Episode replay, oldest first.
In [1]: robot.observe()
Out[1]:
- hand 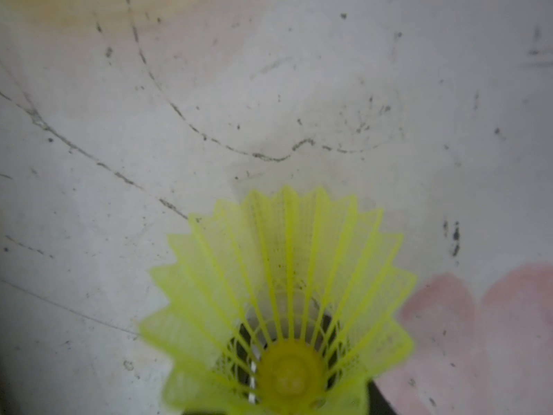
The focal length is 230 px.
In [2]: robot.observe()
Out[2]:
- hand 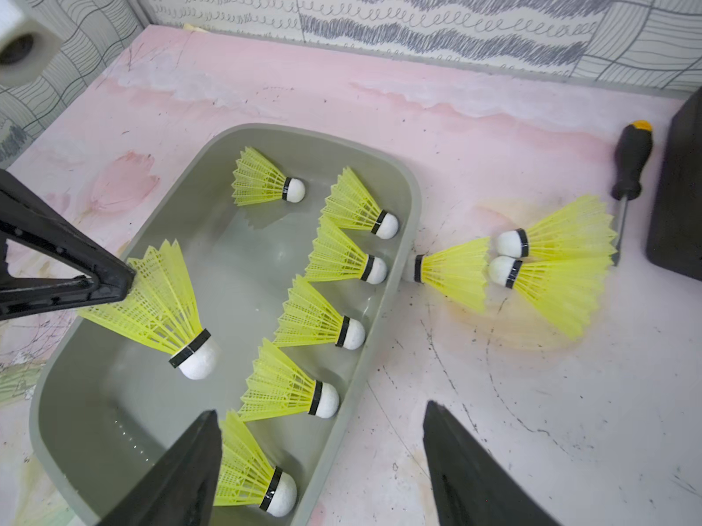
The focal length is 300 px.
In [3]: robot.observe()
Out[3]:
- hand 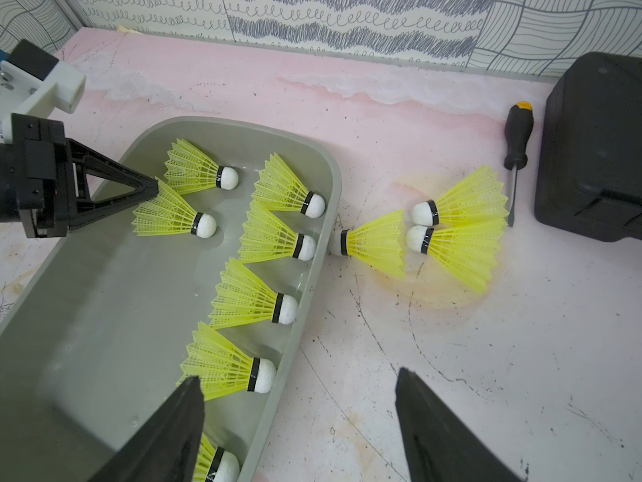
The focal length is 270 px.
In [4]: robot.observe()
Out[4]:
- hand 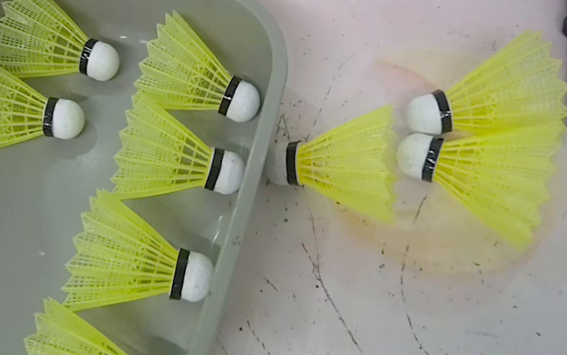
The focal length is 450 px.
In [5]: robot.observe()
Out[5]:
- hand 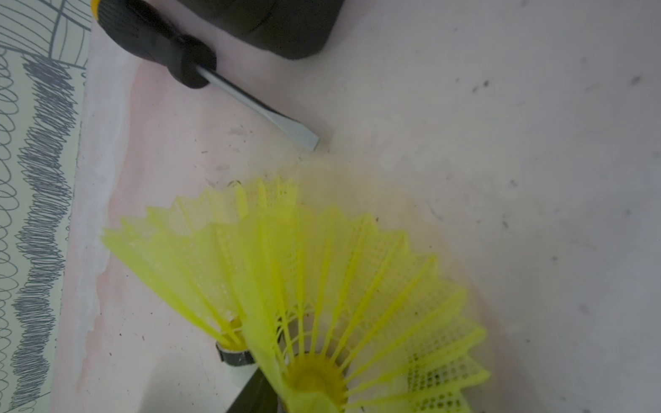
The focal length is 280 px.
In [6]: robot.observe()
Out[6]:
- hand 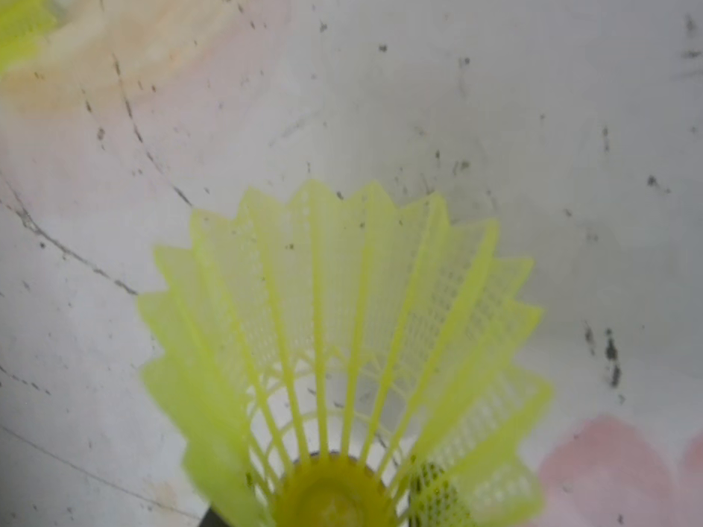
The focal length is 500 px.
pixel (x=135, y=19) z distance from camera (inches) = 5.1
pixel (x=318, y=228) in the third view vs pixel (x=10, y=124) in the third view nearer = pixel (x=10, y=124) in the third view
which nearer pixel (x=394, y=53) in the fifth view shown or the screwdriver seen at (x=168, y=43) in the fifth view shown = pixel (x=394, y=53) in the fifth view shown
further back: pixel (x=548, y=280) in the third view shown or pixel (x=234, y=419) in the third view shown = pixel (x=548, y=280) in the third view shown
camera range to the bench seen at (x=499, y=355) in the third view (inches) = 10.1
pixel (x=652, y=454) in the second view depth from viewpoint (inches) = 9.5
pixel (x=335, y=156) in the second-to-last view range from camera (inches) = 4.2
